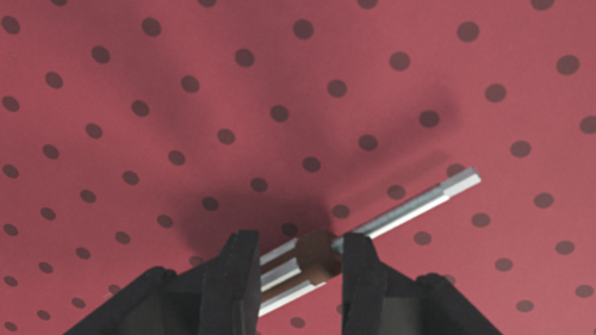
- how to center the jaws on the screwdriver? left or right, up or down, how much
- 0.7cm right and 0.5cm up should do it.
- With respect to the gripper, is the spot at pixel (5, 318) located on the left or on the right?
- The spot at pixel (5, 318)? left.
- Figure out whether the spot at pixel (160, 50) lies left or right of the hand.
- It's left for the spot at pixel (160, 50).
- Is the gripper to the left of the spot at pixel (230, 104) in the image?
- No.
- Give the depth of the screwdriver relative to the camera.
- 15.8cm.
